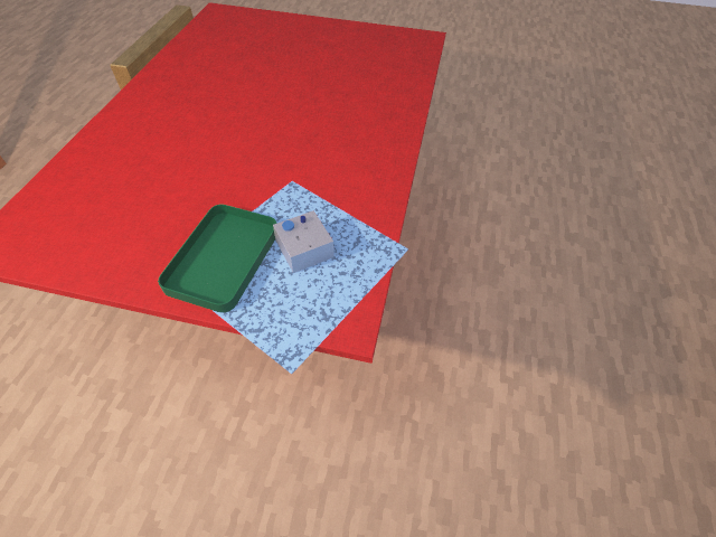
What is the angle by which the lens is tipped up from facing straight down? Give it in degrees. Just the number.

37

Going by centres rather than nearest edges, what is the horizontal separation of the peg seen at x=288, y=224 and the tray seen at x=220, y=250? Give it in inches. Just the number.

6.7

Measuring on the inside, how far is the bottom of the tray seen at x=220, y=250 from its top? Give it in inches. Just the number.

1.2

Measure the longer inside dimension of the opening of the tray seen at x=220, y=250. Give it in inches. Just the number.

10.9

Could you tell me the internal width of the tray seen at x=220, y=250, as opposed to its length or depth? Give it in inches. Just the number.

7.2

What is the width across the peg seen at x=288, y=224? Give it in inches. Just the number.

1.1

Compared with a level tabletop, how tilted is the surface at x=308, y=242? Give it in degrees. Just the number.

0

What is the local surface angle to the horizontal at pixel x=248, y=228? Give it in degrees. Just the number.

0

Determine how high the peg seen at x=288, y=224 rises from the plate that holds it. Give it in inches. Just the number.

0.3

